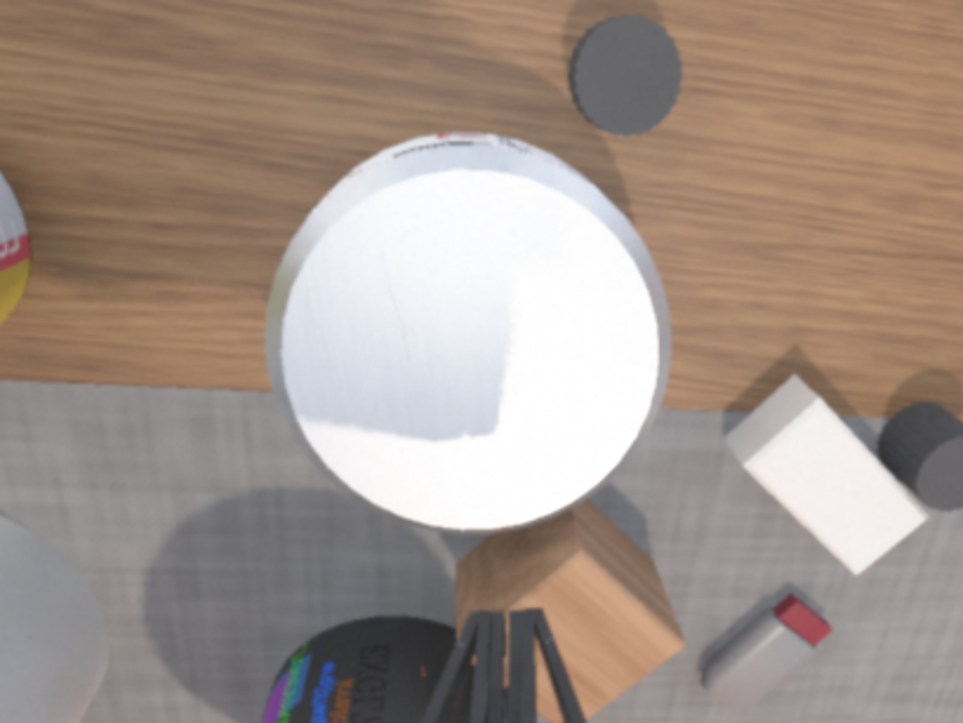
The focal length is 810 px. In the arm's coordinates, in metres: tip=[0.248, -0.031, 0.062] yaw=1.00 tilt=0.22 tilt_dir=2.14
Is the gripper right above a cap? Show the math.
Cap: at (625, 74)
Spot straight below the gripper: (496, 505)
Offset right in the picture ≈ 0.034 m
Offset up in the picture ≈ 0.085 m
Picture right, in the arm's axes = (cos(yaw), sin(yaw)) = (cos(1.00), sin(1.00)) = (0.540, 0.841)
Picture up, in the arm's axes = (-sin(yaw), cos(yaw)) = (-0.841, 0.540)
Move = offset right · picture right + offset up · picture up = 0.034 · (0.540, 0.841) + 0.085 · (-0.841, 0.540) = (-0.053, 0.074) m
Target = tip + move = (0.248, -0.031) + (-0.053, 0.074) = (0.195, 0.043) m
Length of the move = √((-0.053)² + 0.074²) = 0.091 m
Lined up (within 0.02 m)? 0.091 ≥ 0.02, so no
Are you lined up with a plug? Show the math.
Plug: at (764, 653)
Spot straight below the gripper: (496, 505)
Offset right in the picture ≈ 0.077 m
Offset up in the picture ≈ -0.074 m
Picture right, in the arm's axes = (cos(yaw), sin(yaw)) = (cos(1.00), sin(1.00)) = (0.540, 0.841)
Picture up, in the arm's axes = (-sin(yaw), cos(yaw)) = (-0.841, 0.540)
Move = offset right · picture right + offset up · picture up = 0.077 · (0.540, 0.841) + (-0.074) · (-0.841, 0.540) = (0.104, 0.025) m
Target = tip + move = (0.248, -0.031) + (0.104, 0.025) = (0.352, -0.006) m
Length of the move = √(0.104² + 0.025²) = 0.107 m
Lined up (within 0.02 m)? 0.107 ≥ 0.02, so no
